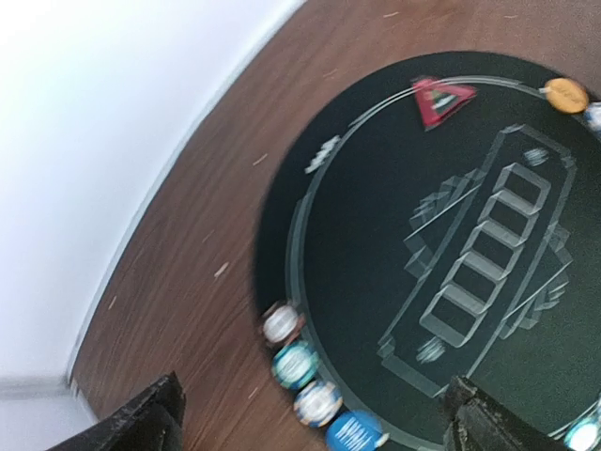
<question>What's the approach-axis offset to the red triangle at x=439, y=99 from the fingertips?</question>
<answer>Roughly 27.6 cm.</answer>
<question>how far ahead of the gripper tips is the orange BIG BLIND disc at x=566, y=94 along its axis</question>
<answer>Roughly 23.5 cm.</answer>
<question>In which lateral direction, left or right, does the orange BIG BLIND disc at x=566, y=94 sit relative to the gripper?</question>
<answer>Right.</answer>
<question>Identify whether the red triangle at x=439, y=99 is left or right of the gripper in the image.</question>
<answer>Right.</answer>
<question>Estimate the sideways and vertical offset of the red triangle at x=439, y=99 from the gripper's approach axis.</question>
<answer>Right 13.8 cm and up 9.7 cm.</answer>
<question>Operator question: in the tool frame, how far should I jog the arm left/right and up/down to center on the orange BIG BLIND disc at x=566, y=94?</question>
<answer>Right 28.9 cm and up 12.8 cm.</answer>
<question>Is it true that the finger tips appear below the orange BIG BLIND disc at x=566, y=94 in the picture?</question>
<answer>Yes.</answer>
